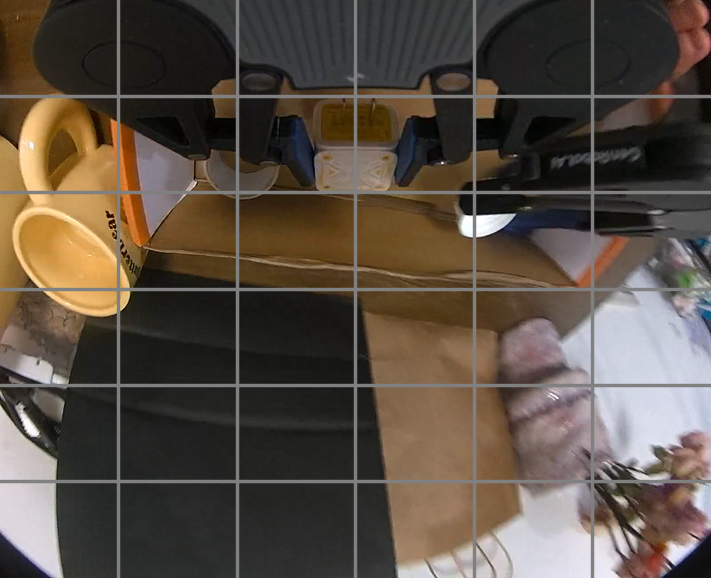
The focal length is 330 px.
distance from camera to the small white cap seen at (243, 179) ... 19 centimetres.
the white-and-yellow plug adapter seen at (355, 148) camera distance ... 12 centimetres.
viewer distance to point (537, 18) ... 3 centimetres.
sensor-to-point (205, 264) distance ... 27 centimetres.
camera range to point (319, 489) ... 19 centimetres.
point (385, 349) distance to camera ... 32 centimetres.
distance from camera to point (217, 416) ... 20 centimetres.
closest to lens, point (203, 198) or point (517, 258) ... Point (203, 198).
